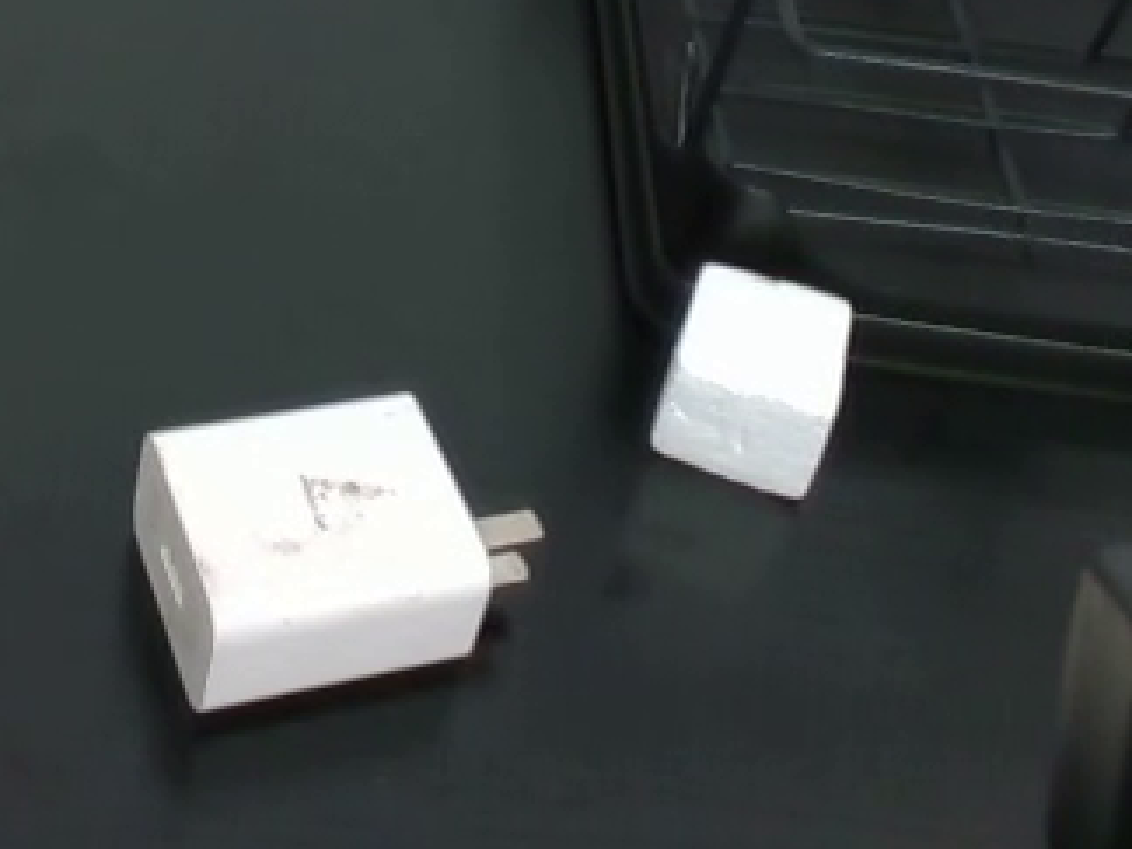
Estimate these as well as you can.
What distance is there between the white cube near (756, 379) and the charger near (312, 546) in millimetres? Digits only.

101

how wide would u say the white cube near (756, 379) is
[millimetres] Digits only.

33

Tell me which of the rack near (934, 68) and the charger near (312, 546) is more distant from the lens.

rack

